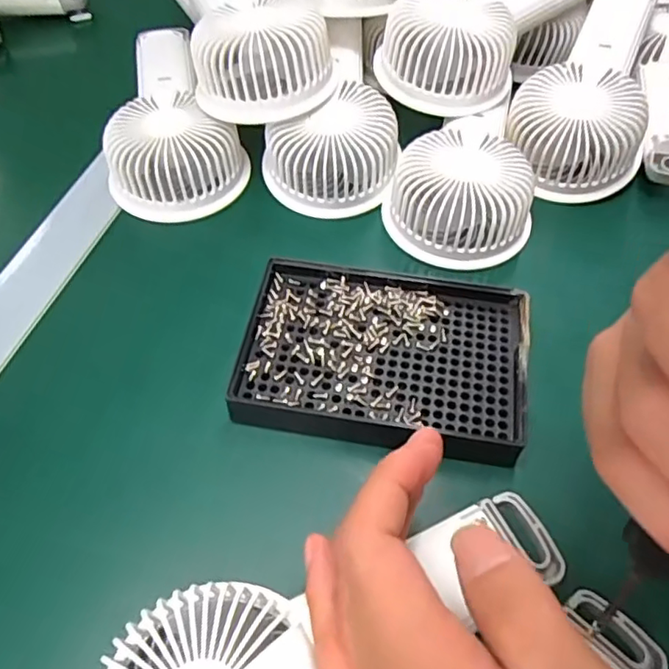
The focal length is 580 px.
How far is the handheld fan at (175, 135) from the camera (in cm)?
39.2
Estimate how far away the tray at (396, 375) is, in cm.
29.1
